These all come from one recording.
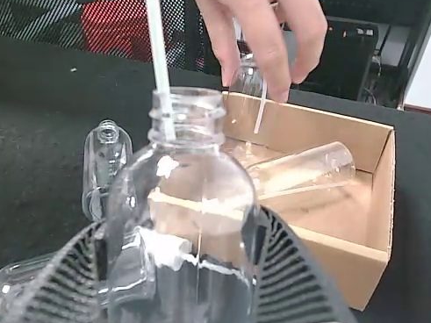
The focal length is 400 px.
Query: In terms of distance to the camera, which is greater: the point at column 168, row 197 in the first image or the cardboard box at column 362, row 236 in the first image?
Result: the cardboard box at column 362, row 236 in the first image
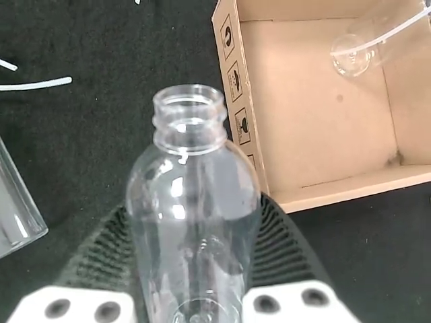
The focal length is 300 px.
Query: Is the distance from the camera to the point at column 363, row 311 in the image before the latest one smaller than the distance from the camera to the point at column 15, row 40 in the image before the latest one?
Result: yes
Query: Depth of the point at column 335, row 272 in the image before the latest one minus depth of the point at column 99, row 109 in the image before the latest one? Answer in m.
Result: -0.148 m
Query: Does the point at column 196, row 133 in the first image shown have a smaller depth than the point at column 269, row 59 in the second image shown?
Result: yes
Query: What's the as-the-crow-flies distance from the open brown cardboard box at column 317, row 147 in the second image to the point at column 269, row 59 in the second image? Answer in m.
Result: 0.078 m
